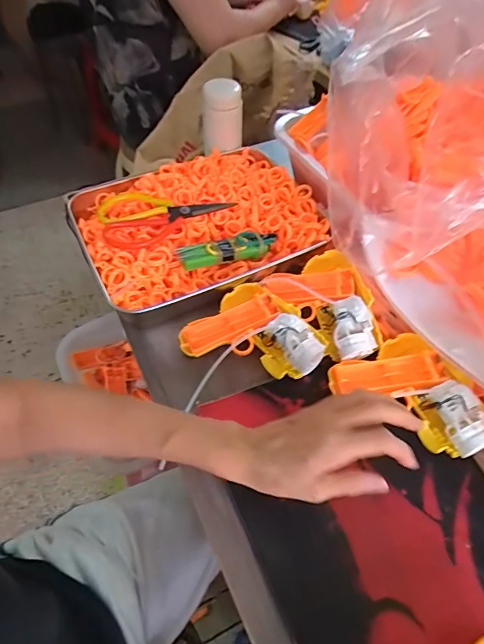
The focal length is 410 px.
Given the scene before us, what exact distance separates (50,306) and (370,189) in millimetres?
1258

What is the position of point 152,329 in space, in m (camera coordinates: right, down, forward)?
(-0.108, 0.009, 0.491)

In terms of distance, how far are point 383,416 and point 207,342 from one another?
0.683ft

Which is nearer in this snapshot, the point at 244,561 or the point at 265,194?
the point at 244,561

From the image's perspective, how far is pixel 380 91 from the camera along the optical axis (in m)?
0.367

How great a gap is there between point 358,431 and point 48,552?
1.177ft

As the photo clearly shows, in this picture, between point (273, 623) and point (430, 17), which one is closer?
point (273, 623)

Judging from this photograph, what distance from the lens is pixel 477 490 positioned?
38.6 cm

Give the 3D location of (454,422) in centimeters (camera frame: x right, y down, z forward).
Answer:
(20.5, 9.7, 39.3)

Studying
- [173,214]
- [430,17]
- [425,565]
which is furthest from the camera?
[173,214]

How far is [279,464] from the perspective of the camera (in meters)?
0.329

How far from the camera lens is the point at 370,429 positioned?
0.329 meters

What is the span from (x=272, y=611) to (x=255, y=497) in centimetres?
9.0

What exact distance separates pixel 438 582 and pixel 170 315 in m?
0.375

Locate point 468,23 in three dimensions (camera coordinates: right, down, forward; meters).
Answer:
(0.238, -0.313, 0.428)

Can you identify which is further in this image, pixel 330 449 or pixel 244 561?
pixel 244 561

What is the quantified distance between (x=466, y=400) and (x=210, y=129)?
508 mm

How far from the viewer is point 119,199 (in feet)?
1.754

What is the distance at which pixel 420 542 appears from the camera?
0.363 metres

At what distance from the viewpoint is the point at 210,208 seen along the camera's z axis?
1.769 ft

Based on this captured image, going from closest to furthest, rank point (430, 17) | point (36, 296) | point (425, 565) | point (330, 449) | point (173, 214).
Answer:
point (330, 449), point (425, 565), point (430, 17), point (173, 214), point (36, 296)

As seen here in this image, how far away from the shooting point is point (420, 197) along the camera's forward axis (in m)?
0.397

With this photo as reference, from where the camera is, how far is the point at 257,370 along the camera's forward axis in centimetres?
45.6
